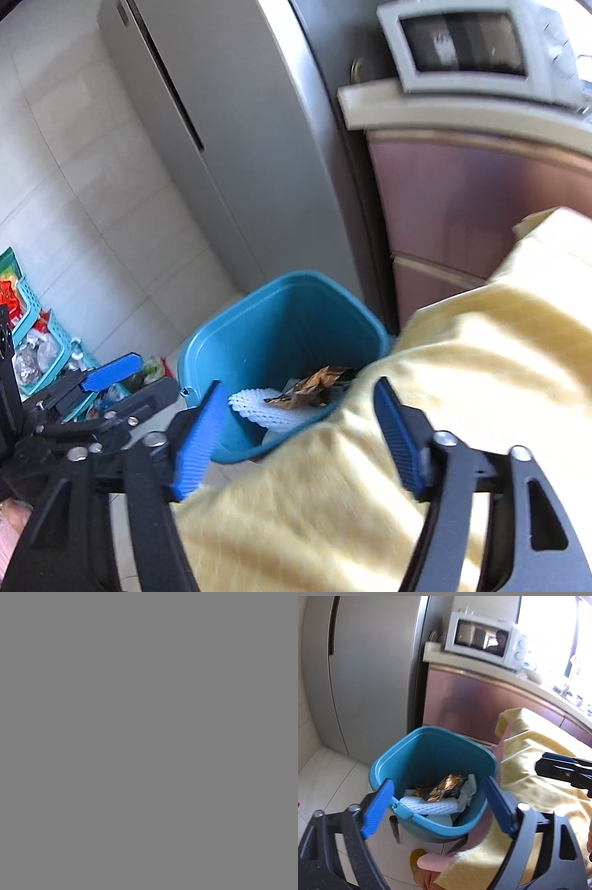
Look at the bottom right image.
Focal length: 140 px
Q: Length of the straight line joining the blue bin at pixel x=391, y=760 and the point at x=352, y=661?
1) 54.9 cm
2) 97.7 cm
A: 1
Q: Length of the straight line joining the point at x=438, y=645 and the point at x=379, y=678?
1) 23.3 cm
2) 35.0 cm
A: 2
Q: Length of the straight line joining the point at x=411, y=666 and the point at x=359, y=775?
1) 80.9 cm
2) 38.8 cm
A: 1
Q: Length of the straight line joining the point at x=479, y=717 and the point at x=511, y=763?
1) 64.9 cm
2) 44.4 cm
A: 2
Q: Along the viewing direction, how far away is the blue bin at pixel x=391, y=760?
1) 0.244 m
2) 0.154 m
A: 1
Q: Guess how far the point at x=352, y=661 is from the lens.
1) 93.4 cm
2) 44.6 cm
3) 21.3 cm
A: 2
